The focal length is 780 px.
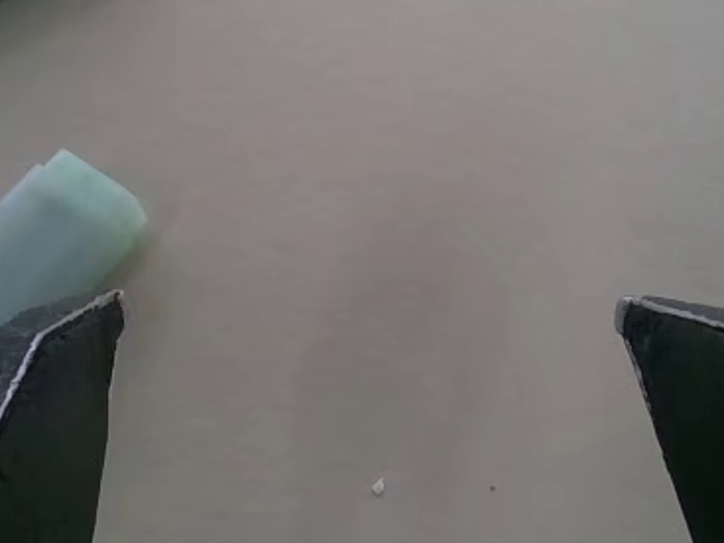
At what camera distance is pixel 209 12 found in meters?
0.184

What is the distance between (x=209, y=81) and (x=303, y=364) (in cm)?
7.2

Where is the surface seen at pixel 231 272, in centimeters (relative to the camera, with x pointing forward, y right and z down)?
(15.5, -2.6, 0.0)

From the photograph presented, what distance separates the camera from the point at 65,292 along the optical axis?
5.99 inches

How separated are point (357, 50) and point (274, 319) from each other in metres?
0.068

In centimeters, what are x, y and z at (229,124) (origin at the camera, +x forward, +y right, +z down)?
(17.0, -3.0, -3.3)

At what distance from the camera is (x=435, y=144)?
0.167 m

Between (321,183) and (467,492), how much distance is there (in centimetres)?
6.8

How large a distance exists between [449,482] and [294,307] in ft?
0.142

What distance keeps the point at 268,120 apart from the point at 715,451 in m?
0.116

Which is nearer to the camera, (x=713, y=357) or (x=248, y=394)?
(x=713, y=357)

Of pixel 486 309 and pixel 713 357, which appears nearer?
pixel 713 357

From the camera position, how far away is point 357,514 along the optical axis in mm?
135

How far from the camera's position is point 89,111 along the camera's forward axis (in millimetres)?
172

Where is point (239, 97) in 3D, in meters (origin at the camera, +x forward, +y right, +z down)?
(0.173, -0.028, -0.039)

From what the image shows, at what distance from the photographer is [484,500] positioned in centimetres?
13.4

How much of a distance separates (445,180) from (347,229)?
0.077 ft

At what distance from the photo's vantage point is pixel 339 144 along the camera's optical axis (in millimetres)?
167

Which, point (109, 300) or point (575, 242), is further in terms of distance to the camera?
point (575, 242)

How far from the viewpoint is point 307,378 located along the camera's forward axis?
0.145 meters

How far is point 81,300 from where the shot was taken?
3.52 inches
